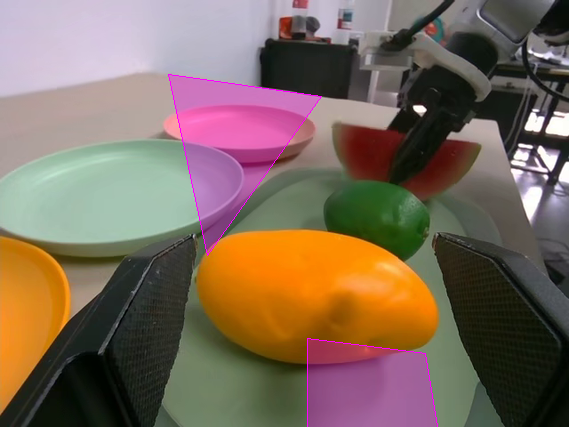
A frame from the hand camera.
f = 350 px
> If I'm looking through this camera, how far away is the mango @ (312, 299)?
approximately 139 mm
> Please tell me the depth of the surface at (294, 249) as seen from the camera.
approximately 158 mm
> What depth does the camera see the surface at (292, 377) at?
approximately 159 mm
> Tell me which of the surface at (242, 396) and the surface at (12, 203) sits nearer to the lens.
the surface at (242, 396)
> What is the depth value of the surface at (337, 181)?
approximately 353 mm
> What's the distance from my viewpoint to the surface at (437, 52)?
approximately 263 mm
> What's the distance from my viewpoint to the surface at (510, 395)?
approximately 67 mm
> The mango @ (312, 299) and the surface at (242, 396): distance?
approximately 55 mm
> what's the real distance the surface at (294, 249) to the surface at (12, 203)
approximately 260 mm
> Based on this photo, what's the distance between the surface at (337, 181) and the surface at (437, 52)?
approximately 141 mm
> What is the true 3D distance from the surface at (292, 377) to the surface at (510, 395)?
approximately 108 mm
